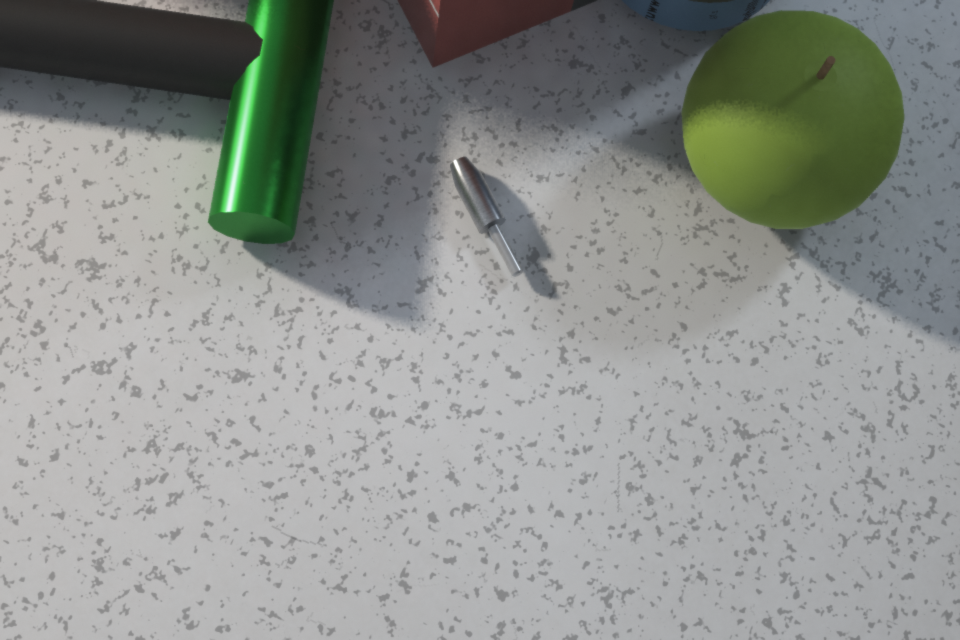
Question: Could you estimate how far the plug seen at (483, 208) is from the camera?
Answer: 47.9 centimetres

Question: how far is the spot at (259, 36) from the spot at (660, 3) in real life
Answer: 13.0 centimetres

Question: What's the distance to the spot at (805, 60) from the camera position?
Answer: 44.4 centimetres

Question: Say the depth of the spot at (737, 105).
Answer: 44.7 centimetres

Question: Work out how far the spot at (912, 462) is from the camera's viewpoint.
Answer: 47.6 centimetres

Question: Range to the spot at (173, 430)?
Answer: 46.0 centimetres

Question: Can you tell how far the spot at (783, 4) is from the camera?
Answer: 52.0 centimetres

